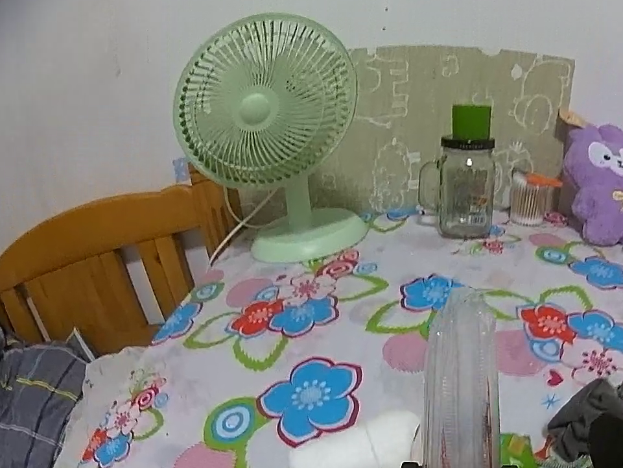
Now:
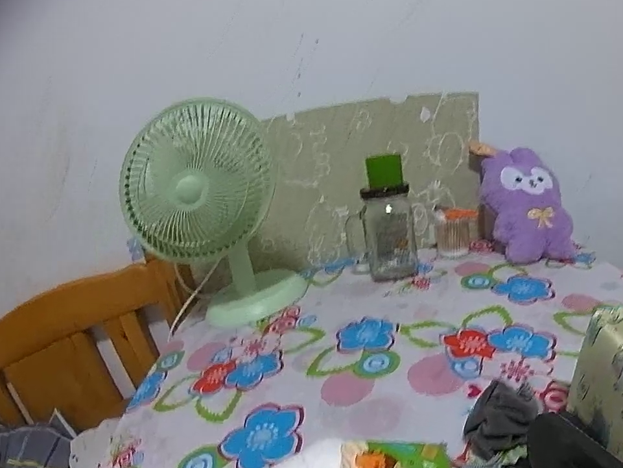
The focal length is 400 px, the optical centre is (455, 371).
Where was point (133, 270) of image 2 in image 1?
[176, 192]
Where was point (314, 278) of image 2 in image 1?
[375, 223]
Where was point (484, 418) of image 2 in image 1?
[581, 418]
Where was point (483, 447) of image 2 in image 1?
[570, 448]
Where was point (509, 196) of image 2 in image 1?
[595, 172]
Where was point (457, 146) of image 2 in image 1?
[545, 111]
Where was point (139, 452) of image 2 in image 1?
[163, 393]
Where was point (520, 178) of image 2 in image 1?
[608, 156]
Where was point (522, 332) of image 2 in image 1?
[602, 319]
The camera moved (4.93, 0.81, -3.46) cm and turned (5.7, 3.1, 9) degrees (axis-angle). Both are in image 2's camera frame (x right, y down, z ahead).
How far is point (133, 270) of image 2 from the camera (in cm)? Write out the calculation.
In image 1: (176, 192)
Lens distortion: too large to triangulate
Estimated depth: about 53.3 cm
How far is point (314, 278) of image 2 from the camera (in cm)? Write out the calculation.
In image 1: (375, 223)
Lens distortion: too large to triangulate
Estimated depth: about 62.5 cm
